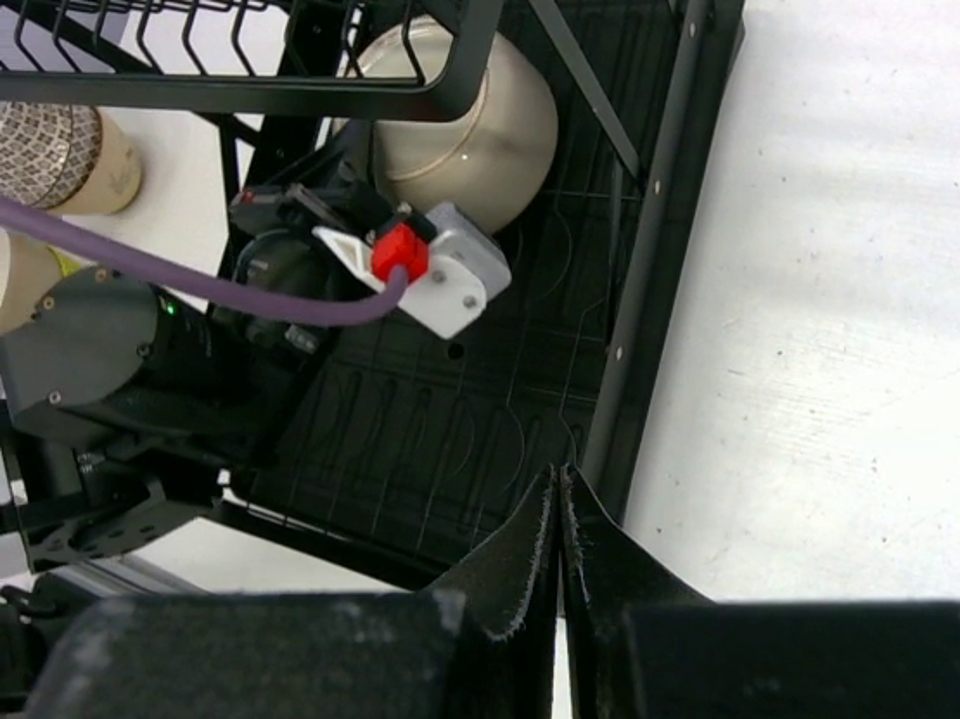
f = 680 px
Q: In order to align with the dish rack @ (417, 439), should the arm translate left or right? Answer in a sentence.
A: I'd say left.
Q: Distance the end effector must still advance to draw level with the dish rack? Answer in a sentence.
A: I'd say 190 mm.
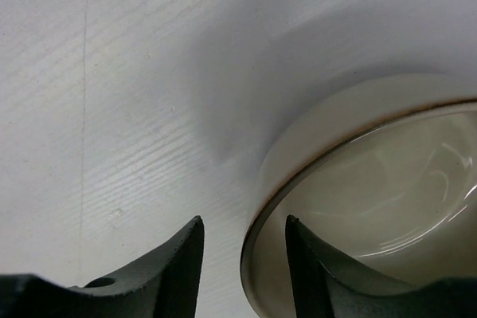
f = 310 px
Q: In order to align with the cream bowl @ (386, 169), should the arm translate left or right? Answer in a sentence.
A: I'd say right.
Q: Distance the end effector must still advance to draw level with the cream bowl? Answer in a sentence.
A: I'd say 26 mm.
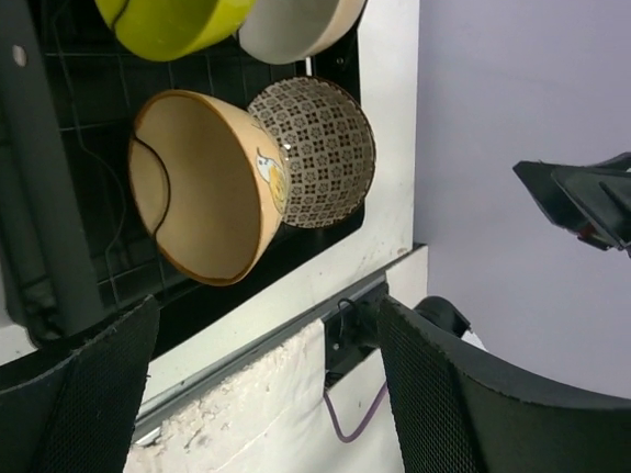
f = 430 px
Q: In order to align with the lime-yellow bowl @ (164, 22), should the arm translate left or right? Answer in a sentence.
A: I'd say left.
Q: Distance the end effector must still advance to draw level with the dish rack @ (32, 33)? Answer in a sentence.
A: I'd say 102 mm.
